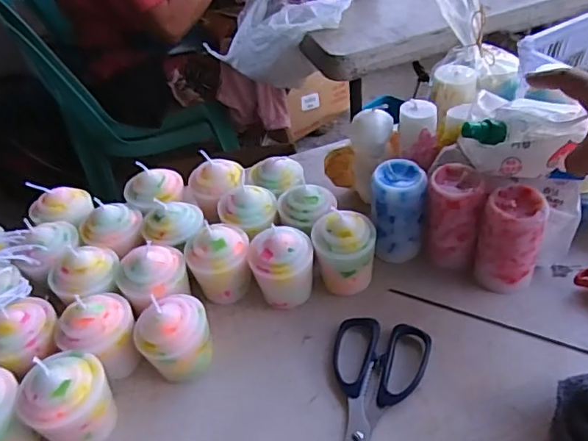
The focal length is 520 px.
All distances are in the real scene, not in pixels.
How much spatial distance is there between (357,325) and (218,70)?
3.168ft

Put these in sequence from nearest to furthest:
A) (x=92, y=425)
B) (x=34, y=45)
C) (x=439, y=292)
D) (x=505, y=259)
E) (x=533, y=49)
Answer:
(x=92, y=425) → (x=505, y=259) → (x=439, y=292) → (x=533, y=49) → (x=34, y=45)

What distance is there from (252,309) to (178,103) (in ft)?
2.96

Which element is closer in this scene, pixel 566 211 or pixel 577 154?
pixel 577 154

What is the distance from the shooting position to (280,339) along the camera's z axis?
18.20 inches

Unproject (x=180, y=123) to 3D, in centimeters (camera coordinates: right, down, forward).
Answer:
(-28.3, -24.2, 131.5)

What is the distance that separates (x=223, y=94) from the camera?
129.6 centimetres

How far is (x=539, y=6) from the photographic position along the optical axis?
0.94 m

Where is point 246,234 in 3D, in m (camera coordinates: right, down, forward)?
(-0.043, 0.013, 0.482)

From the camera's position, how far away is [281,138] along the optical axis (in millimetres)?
1812

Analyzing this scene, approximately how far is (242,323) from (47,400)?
17.0cm

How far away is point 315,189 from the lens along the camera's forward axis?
0.50 metres

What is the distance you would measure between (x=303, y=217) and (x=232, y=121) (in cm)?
95.3

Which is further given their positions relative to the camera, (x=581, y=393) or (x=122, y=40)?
(x=122, y=40)

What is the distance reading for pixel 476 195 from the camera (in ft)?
1.43

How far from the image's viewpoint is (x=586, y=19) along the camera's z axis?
0.90 metres

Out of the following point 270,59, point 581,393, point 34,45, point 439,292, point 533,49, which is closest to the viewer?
point 581,393

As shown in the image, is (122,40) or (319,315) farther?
(122,40)

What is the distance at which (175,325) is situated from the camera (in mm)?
403

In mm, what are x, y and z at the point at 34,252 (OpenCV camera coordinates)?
(-231, 29, 478)

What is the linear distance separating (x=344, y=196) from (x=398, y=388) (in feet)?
0.79

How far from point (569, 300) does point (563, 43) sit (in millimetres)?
644

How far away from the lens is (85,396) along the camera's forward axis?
0.38m
